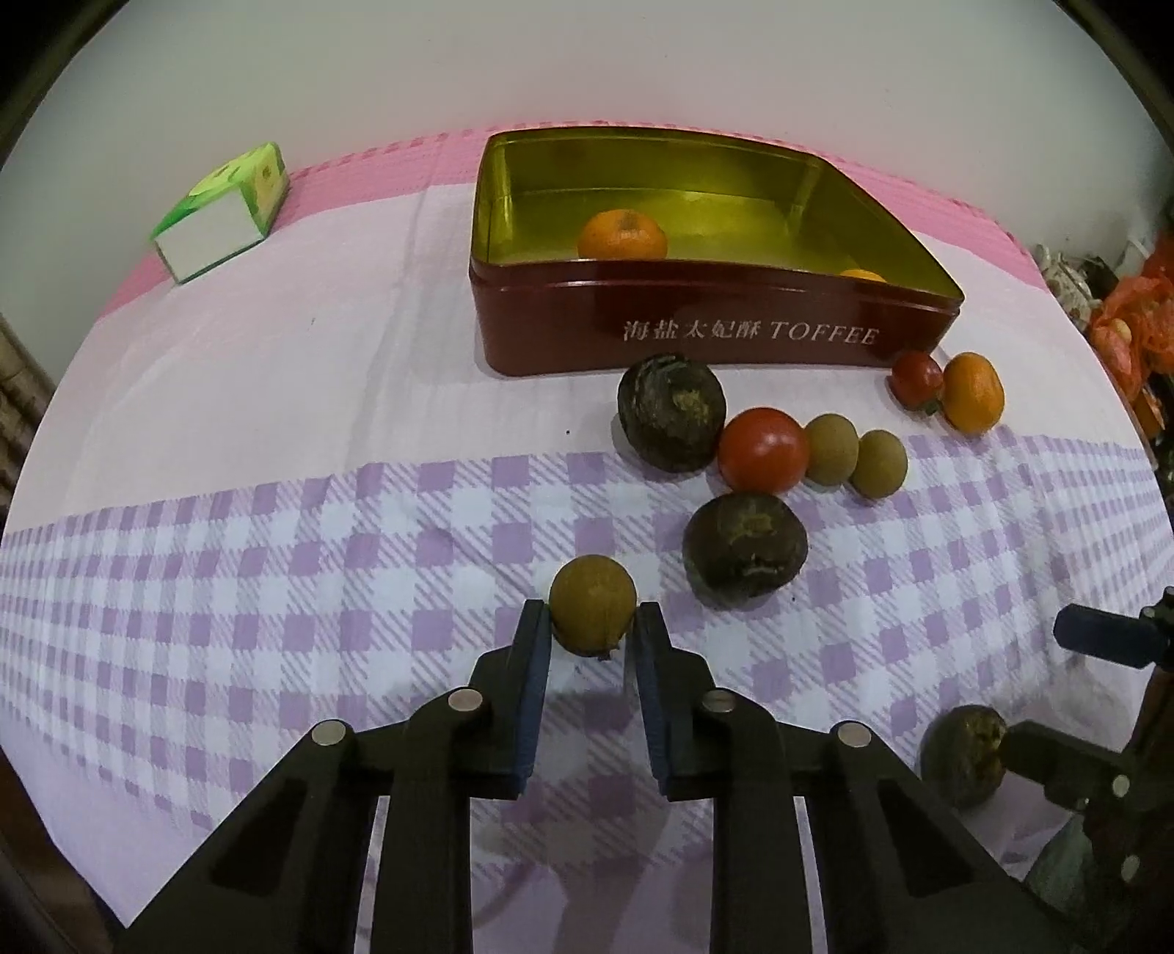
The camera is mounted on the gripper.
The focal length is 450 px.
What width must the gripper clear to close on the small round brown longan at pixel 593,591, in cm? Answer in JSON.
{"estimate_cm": 2.3}
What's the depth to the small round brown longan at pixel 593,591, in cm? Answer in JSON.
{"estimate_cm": 11.4}
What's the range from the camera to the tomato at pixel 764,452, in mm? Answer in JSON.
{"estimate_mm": 131}
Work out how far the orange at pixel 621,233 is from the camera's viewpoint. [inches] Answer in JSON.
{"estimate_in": 6.8}
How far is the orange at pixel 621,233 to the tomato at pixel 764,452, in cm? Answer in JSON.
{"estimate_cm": 11.5}
